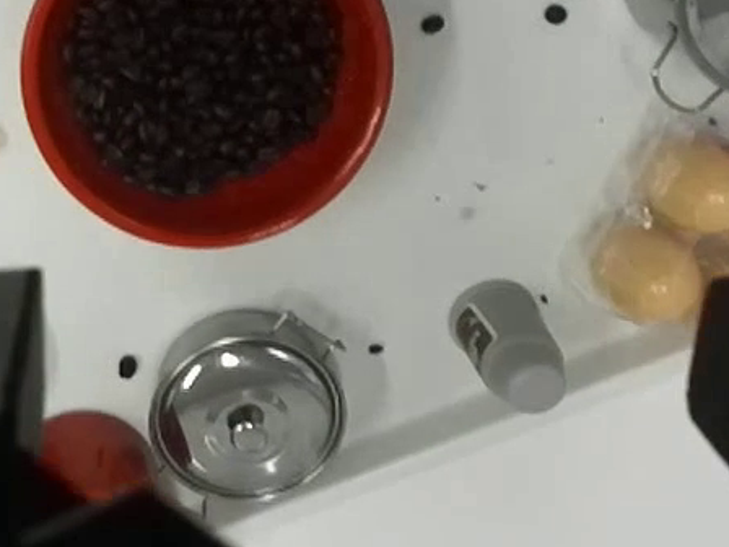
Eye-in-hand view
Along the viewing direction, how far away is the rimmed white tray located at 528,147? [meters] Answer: 0.602 meters
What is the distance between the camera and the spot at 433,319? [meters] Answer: 0.634 meters
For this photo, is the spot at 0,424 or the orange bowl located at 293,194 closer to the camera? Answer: The spot at 0,424
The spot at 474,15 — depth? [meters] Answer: 0.571 meters
